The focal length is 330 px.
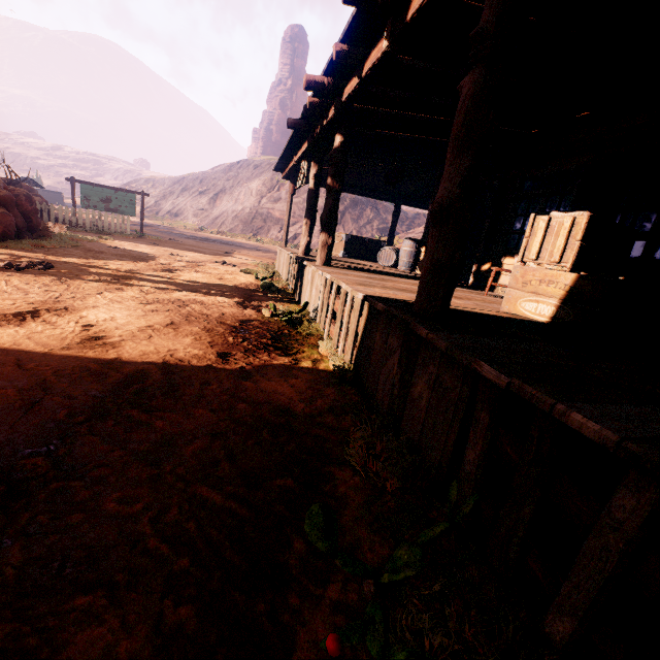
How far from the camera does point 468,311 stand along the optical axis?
138 inches

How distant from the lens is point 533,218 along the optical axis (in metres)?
4.01

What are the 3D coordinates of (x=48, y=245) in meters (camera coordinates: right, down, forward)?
(-7.85, -2.35, 9.22)

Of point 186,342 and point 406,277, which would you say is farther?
point 406,277

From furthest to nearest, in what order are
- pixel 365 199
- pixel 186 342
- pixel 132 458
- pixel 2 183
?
pixel 365 199, pixel 2 183, pixel 186 342, pixel 132 458

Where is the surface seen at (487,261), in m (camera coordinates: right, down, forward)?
(3.50, -1.53, 7.35)

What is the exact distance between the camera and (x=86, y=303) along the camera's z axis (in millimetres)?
4820

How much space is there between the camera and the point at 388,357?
2.99 metres

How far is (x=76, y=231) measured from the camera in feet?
48.2

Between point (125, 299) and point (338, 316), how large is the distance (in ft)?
11.7

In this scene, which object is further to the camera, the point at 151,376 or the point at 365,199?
the point at 365,199

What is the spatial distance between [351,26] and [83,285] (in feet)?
18.9

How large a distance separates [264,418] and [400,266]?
28.1 ft

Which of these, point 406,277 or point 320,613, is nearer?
point 320,613

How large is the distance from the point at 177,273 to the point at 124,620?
28.1ft

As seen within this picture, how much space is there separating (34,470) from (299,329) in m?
3.52

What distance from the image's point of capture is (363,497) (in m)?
2.01

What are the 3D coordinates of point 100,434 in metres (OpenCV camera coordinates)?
(-1.50, 0.68, 2.16)

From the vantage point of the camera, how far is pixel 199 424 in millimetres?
2453

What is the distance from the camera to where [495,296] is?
6.23 metres

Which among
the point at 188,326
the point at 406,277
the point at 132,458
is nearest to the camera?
the point at 132,458

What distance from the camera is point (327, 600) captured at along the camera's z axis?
1401mm

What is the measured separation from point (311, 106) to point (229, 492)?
229 inches
